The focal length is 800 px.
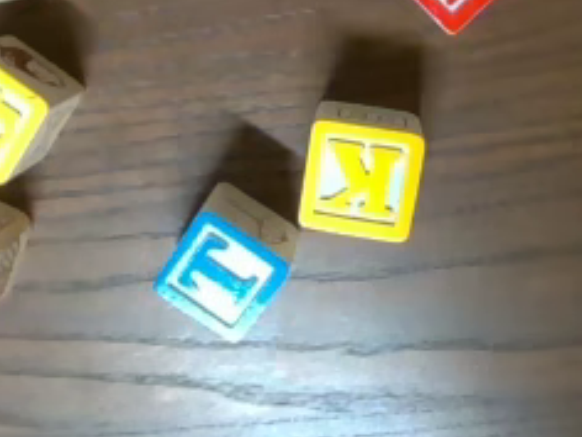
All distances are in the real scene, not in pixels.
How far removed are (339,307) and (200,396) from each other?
2.26 inches

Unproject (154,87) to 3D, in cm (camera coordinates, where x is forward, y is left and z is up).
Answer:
(24.3, 4.2, 4.1)

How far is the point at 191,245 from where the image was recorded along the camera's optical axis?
0.739ft

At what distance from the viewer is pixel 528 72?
9.11 inches

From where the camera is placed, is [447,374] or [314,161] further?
[447,374]

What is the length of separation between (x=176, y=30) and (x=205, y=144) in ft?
0.118

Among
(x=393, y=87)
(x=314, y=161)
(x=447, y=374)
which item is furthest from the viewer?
(x=447, y=374)

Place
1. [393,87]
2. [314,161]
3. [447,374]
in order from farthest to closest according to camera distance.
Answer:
1. [447,374]
2. [393,87]
3. [314,161]

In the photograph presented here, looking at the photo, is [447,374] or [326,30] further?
[447,374]

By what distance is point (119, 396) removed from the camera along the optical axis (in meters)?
0.278

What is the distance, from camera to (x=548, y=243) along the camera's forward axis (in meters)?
0.247

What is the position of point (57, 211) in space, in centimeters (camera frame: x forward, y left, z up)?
(25.9, 7.6, 0.3)

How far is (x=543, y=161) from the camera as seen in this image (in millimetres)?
239

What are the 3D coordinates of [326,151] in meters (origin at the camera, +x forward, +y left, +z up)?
(0.213, -0.009, 0.018)

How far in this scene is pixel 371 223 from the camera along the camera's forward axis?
21.8 cm

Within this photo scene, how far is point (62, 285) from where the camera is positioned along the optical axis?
0.267 meters

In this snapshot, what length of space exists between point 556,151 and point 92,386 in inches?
6.68

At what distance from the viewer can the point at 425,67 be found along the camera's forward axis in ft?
0.767

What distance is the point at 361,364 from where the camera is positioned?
0.266m

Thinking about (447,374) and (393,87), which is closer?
(393,87)

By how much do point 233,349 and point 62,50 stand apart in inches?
4.37

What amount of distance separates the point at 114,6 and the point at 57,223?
74 millimetres

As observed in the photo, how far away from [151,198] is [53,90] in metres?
0.048
